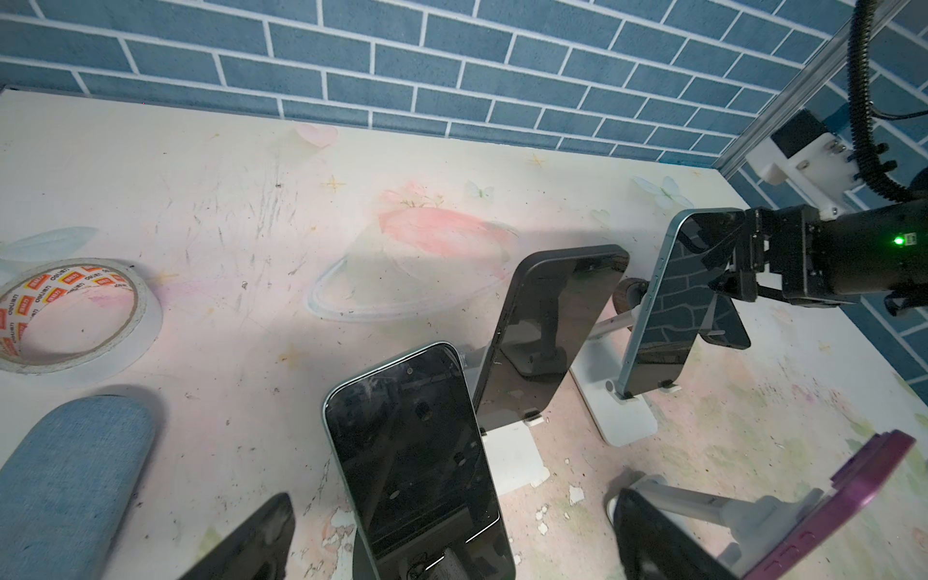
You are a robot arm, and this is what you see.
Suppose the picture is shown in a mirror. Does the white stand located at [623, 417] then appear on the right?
No
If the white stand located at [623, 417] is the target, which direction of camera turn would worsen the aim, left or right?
Left
